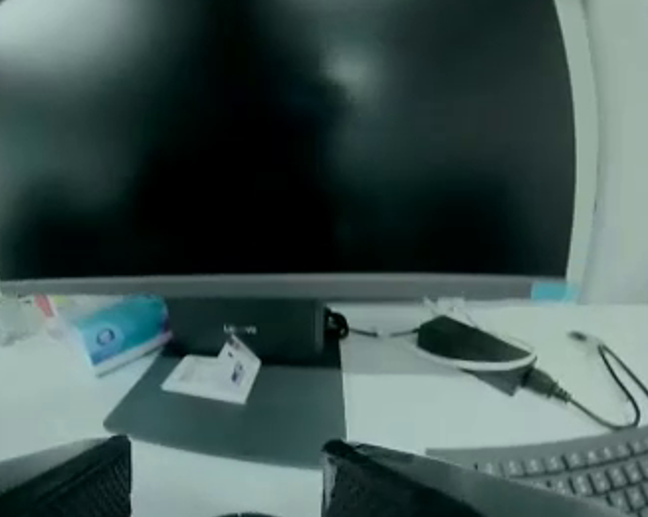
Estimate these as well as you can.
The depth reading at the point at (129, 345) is 0.287 meters.
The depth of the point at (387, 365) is 0.320 meters.
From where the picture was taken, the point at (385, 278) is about 0.208 meters away.
